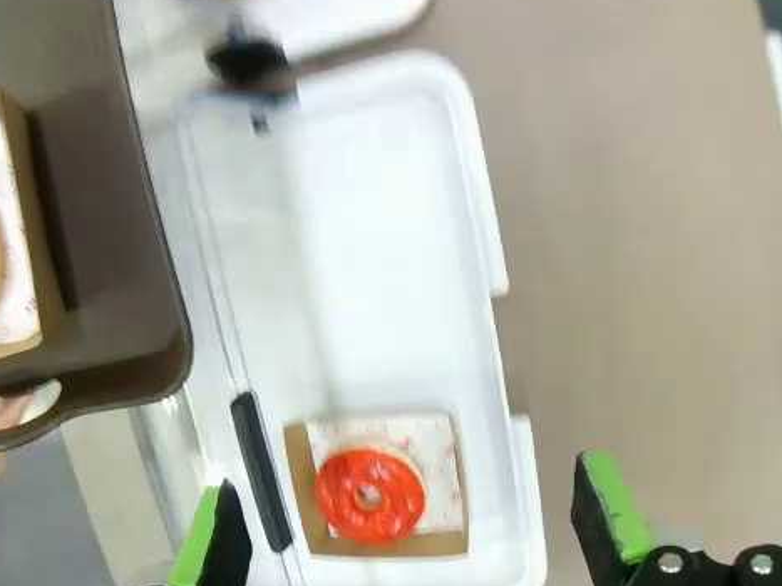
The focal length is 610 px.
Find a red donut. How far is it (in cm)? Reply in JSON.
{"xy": [367, 489], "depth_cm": 48.7}
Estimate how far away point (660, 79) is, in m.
0.40
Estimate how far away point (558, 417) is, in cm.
46.8
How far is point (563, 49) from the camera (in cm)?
41.0
